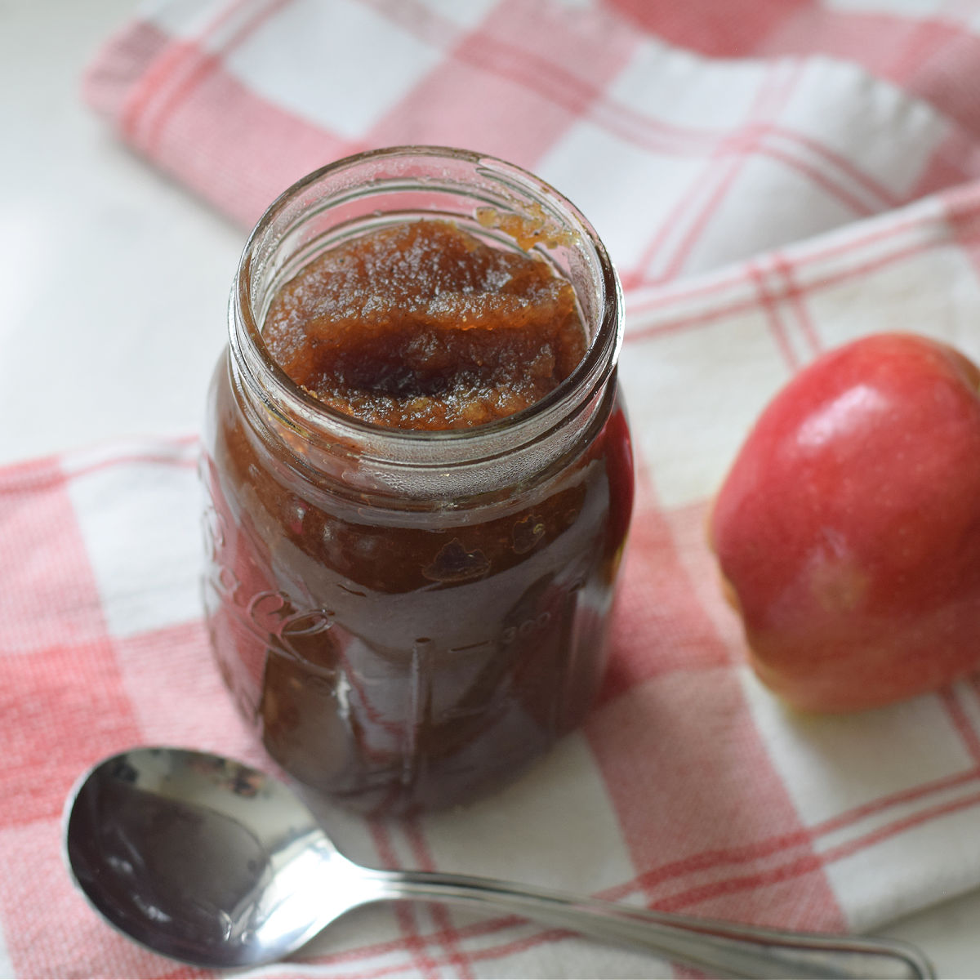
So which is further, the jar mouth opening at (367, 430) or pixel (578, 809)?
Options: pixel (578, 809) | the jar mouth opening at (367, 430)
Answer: pixel (578, 809)
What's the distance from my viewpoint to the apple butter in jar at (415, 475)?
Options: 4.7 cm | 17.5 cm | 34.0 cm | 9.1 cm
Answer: 34.0 cm
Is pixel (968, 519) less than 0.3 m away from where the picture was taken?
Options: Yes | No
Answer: No
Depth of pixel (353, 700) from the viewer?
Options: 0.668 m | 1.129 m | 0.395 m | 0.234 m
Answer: 0.395 m
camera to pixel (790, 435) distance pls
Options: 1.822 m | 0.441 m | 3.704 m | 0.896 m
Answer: 0.441 m
